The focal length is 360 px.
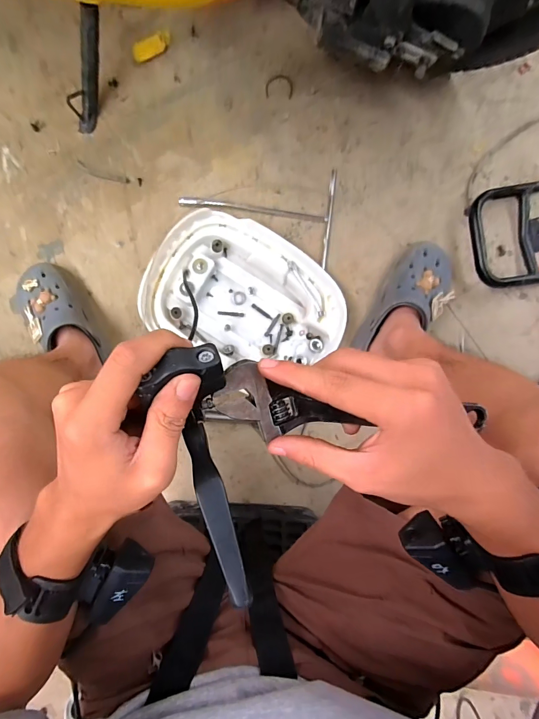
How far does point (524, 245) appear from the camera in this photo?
77.5cm

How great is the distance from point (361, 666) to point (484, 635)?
11.3cm

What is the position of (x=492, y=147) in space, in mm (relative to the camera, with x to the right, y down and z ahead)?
(388, -363, 793)

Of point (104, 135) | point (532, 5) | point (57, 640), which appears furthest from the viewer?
point (104, 135)

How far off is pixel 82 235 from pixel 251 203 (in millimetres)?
319

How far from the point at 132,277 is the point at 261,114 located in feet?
1.239

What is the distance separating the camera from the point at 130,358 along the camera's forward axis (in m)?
0.177

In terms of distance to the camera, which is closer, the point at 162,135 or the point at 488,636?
the point at 488,636

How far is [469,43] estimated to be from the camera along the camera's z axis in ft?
1.989

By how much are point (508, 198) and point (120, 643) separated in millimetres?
916

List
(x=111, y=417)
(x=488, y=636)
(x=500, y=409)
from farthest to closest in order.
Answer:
(x=500, y=409)
(x=488, y=636)
(x=111, y=417)

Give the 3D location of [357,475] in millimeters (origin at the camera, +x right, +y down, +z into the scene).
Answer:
(51, 73, 215)

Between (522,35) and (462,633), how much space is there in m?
0.787

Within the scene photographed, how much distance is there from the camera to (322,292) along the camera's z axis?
701 millimetres

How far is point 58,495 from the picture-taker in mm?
201

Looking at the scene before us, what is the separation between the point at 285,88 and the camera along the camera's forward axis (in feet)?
2.497

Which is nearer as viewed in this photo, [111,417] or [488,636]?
[111,417]

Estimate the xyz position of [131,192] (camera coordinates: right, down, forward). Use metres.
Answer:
(-0.266, -0.296, 0.708)

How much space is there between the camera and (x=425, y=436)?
197mm

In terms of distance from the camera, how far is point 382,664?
31.1cm

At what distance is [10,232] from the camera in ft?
2.182

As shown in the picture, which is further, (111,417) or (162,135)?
(162,135)

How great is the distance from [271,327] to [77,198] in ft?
1.418
